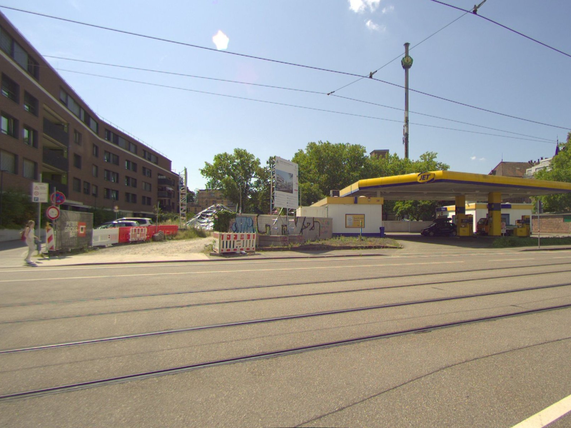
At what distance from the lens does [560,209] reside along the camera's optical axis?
59.1 meters

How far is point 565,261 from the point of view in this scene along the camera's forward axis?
43.8ft

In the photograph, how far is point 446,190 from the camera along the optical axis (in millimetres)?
39203

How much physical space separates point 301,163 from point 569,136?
5132cm

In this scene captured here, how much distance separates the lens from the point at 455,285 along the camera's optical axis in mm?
8158

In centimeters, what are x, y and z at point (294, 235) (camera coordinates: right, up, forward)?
(63, -134, 2299)

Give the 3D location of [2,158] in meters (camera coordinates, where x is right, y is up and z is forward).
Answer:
(-22.90, 4.31, 30.19)

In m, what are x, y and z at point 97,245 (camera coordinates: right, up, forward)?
(-10.69, -1.76, 20.92)

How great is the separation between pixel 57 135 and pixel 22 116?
330 inches

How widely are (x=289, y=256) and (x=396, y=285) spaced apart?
866cm

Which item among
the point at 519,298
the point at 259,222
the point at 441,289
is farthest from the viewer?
the point at 259,222

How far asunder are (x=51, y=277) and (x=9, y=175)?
27152mm

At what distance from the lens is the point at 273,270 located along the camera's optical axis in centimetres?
1101

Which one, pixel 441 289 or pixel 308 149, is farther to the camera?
pixel 308 149

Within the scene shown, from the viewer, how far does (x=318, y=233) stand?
1144 inches

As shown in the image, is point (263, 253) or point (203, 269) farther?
point (263, 253)

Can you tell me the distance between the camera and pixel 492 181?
29367 mm

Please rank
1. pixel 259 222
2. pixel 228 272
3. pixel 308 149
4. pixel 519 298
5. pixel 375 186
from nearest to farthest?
1. pixel 519 298
2. pixel 228 272
3. pixel 259 222
4. pixel 375 186
5. pixel 308 149

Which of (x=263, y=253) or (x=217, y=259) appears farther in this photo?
(x=263, y=253)

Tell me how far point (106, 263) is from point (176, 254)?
3.33 metres

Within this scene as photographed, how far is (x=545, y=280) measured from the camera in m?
8.90

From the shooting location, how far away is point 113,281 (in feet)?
29.7

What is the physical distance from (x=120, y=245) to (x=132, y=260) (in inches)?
253
